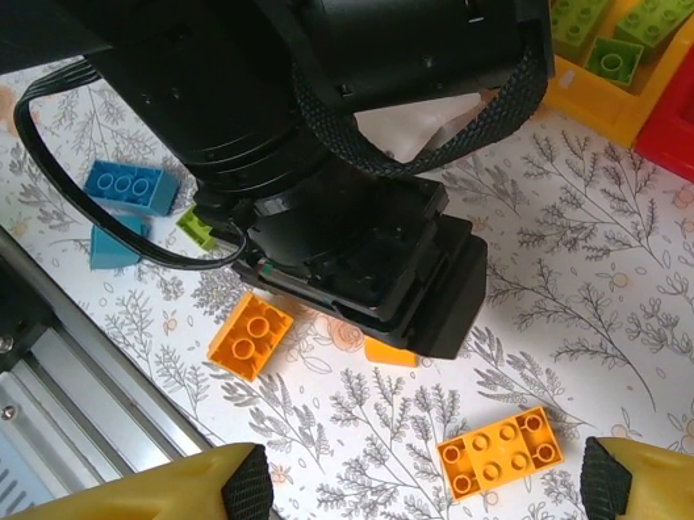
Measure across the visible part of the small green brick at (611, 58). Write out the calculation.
True size ~ 3.1 cm
Edge pixels: (592, 51), (636, 68)
Apparent size = sqrt((636 - 592)**2 + (68 - 51)**2) = 47 px
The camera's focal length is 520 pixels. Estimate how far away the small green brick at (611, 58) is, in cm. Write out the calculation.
Distance from the camera = focal length * true size / apparent size = 520 * 3.1 / 47 = 34.3 cm
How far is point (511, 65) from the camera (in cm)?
11.5
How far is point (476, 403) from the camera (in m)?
0.308
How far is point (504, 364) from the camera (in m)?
0.312
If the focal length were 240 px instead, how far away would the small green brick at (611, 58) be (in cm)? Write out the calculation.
Distance from the camera = focal length * true size / apparent size = 240 * 3.1 / 47 = 15.8 cm
